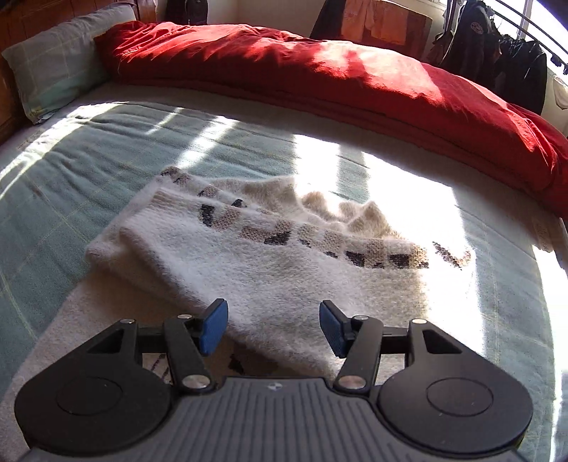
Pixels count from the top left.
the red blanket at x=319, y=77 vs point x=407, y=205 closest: point x=407, y=205
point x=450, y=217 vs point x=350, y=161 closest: point x=450, y=217
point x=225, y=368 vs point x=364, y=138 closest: point x=225, y=368
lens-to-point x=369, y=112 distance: 0.515 m
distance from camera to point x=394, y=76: 0.499 m
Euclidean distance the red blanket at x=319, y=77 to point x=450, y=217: 0.409 m
